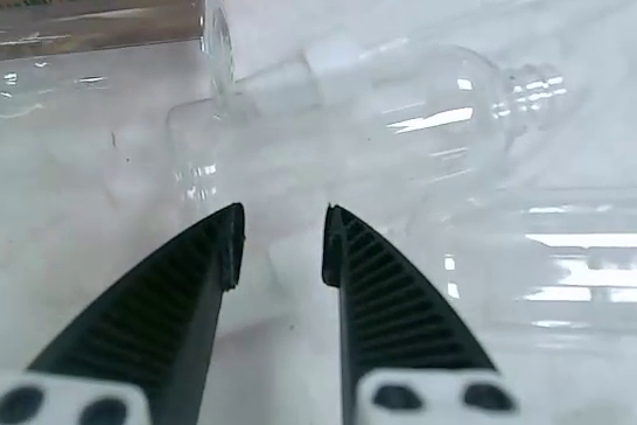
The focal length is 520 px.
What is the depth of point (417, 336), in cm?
9.3
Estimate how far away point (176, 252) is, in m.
0.12
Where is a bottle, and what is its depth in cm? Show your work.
Pixel: (362, 137)
Edges: (184, 164), (562, 116)
Size in pixels = sqrt((562 - 184)^2 + (164 - 116)^2) = 381 px
Physical size ≈ 14.1 cm
Depth = focal length * physical size / size in pixels = 520 * 14.1 / 381 = 19.2 cm
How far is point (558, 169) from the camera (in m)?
0.18
